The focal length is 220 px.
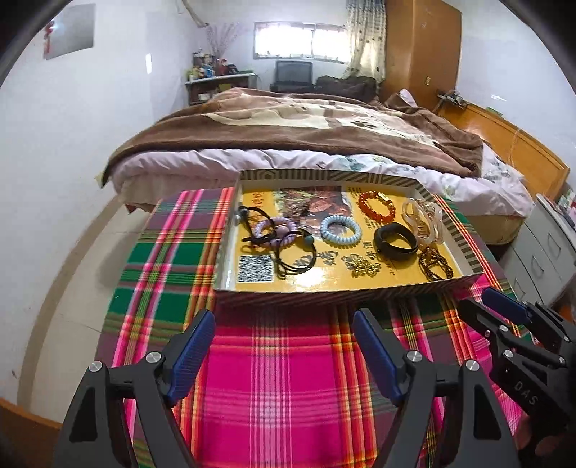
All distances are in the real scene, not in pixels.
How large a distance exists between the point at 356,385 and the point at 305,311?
88 millimetres

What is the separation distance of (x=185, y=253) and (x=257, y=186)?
6.58 inches

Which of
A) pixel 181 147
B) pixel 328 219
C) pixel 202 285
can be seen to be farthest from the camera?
pixel 181 147

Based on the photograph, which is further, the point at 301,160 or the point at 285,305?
the point at 301,160

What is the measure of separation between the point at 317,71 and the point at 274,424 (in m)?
2.923

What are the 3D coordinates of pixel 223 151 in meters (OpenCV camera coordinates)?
(-0.183, -0.294, 0.581)

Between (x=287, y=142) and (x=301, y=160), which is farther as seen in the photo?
(x=287, y=142)

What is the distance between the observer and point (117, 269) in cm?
85.9

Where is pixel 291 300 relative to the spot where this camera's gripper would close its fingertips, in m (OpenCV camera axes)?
(0.006, 0.009, 0.066)

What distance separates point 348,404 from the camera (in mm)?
148

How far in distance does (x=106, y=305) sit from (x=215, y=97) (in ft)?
5.125

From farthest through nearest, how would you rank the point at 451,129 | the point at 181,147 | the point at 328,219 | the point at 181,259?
1. the point at 451,129
2. the point at 181,147
3. the point at 328,219
4. the point at 181,259

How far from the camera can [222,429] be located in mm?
130

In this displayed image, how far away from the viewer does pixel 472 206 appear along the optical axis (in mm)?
591

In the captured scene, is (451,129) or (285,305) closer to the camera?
(285,305)

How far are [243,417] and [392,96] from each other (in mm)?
2238

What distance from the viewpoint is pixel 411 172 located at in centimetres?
56.8

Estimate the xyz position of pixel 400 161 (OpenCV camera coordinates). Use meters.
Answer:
(0.391, -0.308, 0.636)

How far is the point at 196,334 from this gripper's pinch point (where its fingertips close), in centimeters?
5.7

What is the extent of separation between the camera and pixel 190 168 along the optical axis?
0.565 metres

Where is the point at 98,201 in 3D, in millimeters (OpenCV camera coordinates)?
(-1185, -317, 1001)

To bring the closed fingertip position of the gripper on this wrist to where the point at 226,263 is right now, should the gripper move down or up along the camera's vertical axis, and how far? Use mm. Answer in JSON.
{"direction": "up", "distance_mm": 22}

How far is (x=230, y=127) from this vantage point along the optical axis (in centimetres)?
72.1

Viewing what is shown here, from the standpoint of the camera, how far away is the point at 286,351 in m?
0.184

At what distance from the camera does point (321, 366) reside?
174 millimetres

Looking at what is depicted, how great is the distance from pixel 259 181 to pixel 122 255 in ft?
3.248

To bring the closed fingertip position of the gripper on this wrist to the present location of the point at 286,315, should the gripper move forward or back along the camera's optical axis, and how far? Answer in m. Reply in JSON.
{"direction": "forward", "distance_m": 0.078}
